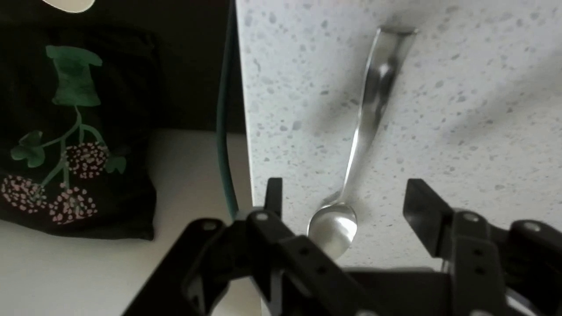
Query: I want to know how far the spot at <417, 215> is from the camera. I need it in cm. Answer in a sentence.
Result: Its depth is about 15.3 centimeters.
Query: Compute the depth of the spot at <257, 82> in camera coordinates. I need it in cm. Answer in a sentence.
Result: Its depth is about 13.9 centimeters.
Query: Between the spot at <417, 215> and the spot at <473, 141>, what's the distance? I need it in cm. Tell me briefly.
Result: Best guess: 4.9 centimeters.
